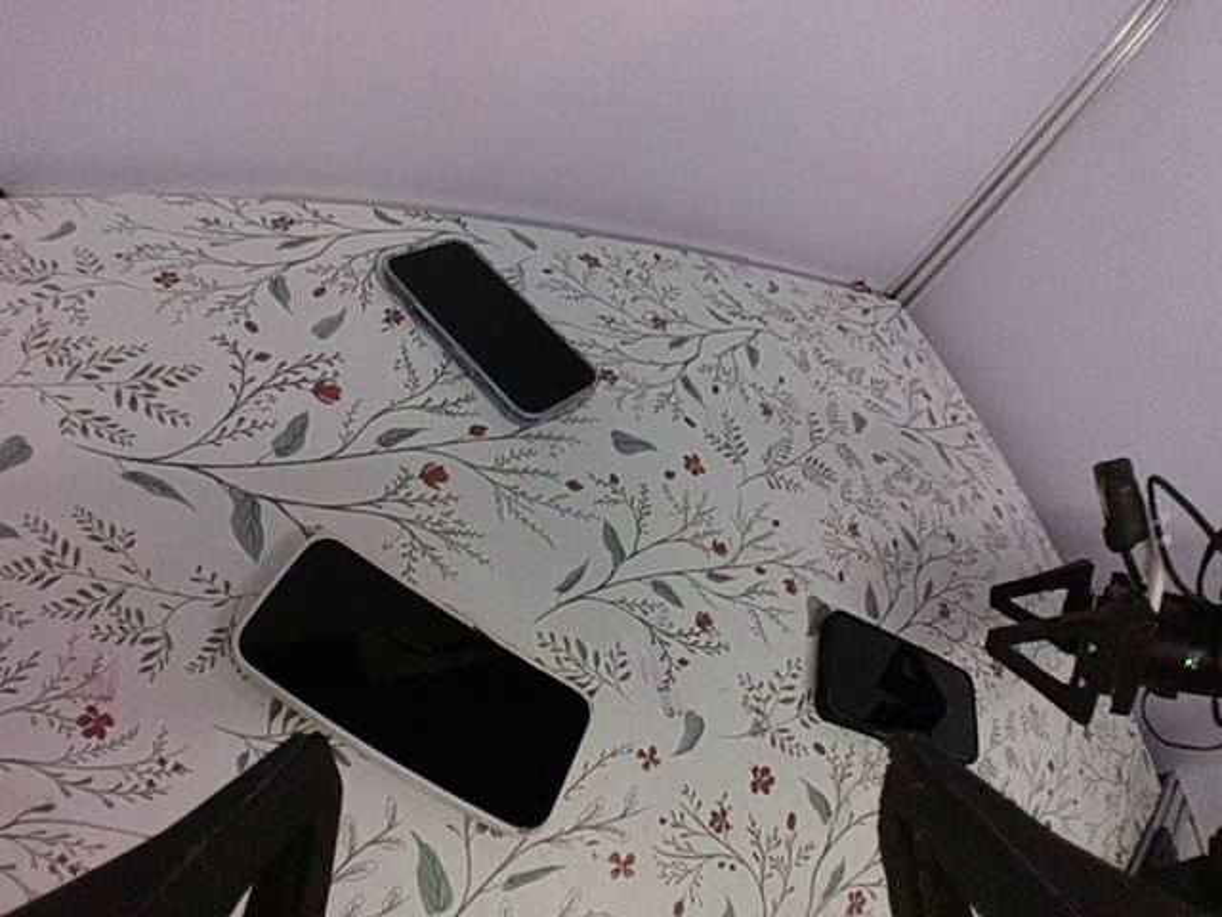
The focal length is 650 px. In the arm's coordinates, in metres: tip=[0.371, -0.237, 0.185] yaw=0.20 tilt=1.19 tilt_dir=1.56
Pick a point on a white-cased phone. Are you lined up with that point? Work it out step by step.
White-cased phone: pixel (409, 679)
Going straight down, the gripper lands at: (400, 844)
Gap right in the image: about -0.007 m
Gap up in the image: about 0.067 m
Image right, in the arm's axes = (cos(yaw), sin(yaw)) = (cos(0.20), sin(0.20)) = (0.980, 0.199)
Image up, in the arm's axes = (-sin(yaw), cos(yaw)) = (-0.199, 0.980)
Move = gap right * image right + gap up * image up = -0.007 * (0.980, 0.199) + 0.067 * (-0.199, 0.980) = (-0.020, 0.064) m
Goal = tip + move = (0.371, -0.237) + (-0.020, 0.064) = (0.351, -0.173) m
Length of the move = sqrt((-0.020)^2 + 0.064^2) = 0.067 m
Lined up (within 0.02 m)? 0.067 >= 0.02, so no
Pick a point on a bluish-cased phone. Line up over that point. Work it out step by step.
Bluish-cased phone: pixel (487, 325)
Going straight down, the gripper lands at: (400, 844)
Gap right in the image: about 0.001 m
Gap up in the image: about 0.288 m
Image right, in the arm's axes = (cos(yaw), sin(yaw)) = (cos(0.20), sin(0.20)) = (0.980, 0.199)
Image up, in the arm's axes = (-sin(yaw), cos(yaw)) = (-0.199, 0.980)
Move = gap right * image right + gap up * image up = 0.001 * (0.980, 0.199) + 0.288 * (-0.199, 0.980) = (-0.056, 0.282) m
Goal = tip + move = (0.371, -0.237) + (-0.056, 0.282) = (0.315, 0.045) m
Length of the move = sqrt((-0.056)^2 + 0.282^2) = 0.288 m
Lined up before the move (within 0.02 m)? 0.288 >= 0.02, so no
